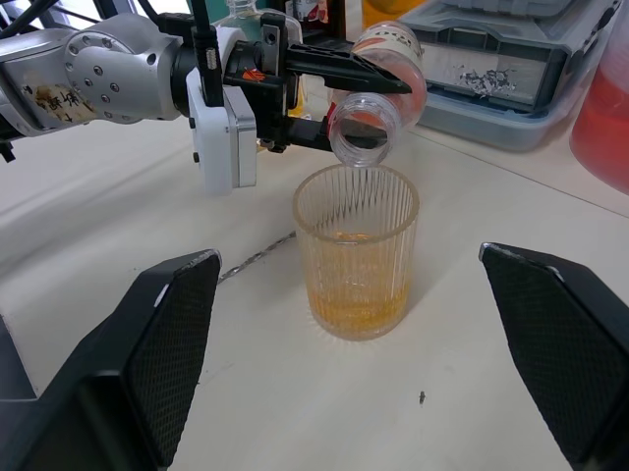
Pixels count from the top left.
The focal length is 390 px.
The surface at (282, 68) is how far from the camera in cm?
21.8 centimeters
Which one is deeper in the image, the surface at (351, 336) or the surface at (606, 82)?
The surface at (606, 82)
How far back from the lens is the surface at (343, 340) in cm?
25.4 centimeters
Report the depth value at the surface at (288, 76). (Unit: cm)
22.8 centimeters
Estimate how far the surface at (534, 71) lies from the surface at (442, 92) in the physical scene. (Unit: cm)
8.8 centimeters
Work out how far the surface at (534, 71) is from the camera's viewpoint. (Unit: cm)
33.2 centimeters
